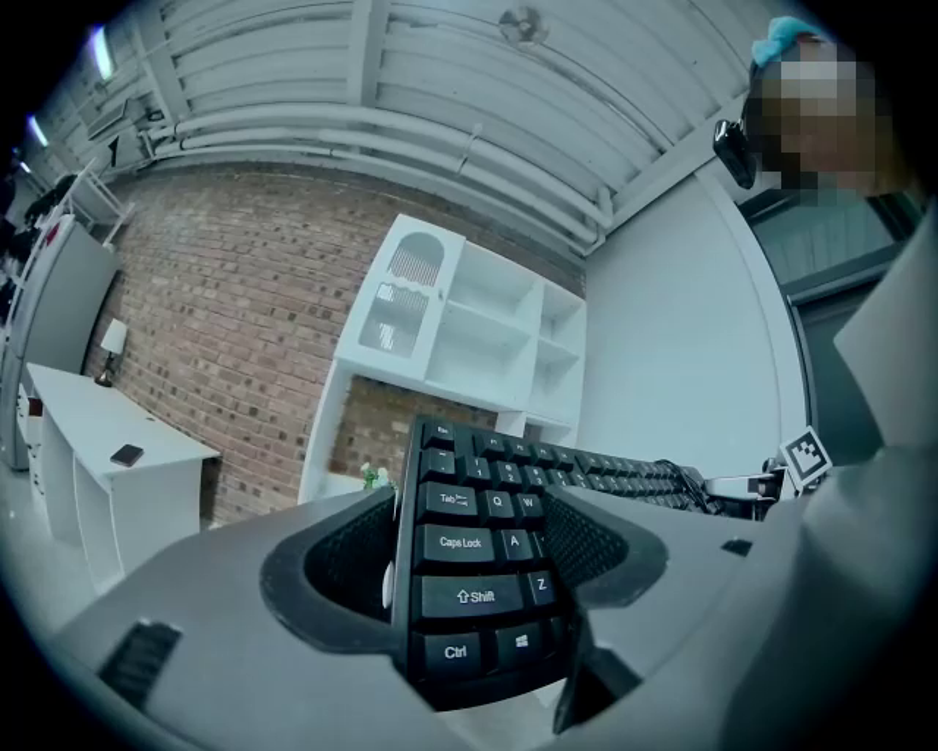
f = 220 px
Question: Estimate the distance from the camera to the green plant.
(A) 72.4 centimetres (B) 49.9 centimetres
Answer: (A) 72.4 centimetres

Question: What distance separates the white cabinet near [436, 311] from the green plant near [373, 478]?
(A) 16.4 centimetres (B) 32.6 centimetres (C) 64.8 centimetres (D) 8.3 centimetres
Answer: (C) 64.8 centimetres

